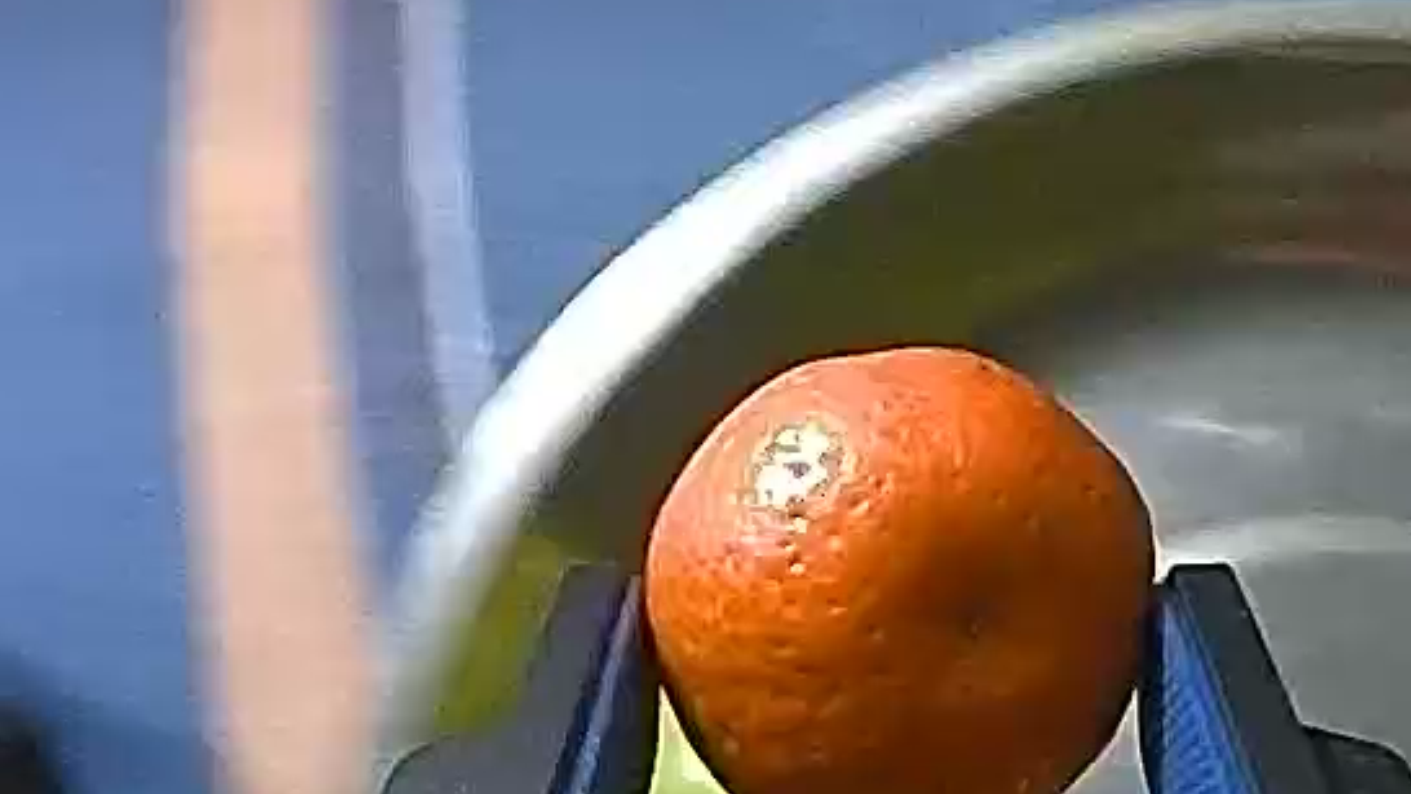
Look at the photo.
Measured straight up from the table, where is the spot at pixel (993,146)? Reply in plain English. It's 2.6cm up.
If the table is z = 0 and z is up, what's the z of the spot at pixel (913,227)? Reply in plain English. It's 2.2cm up.
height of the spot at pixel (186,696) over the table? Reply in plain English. Its height is 0.0cm.
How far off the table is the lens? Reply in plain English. The camera is at 20.3cm.
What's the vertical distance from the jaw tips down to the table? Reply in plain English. The drop is 7.2cm.
